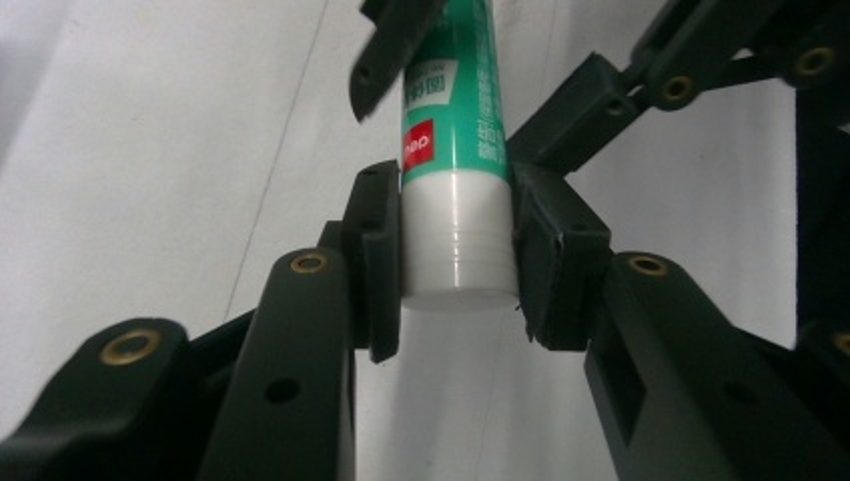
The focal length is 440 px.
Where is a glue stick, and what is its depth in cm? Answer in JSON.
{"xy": [458, 277], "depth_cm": 7.8}
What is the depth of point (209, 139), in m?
0.159
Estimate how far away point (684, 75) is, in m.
0.086
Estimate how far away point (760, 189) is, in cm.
17.2
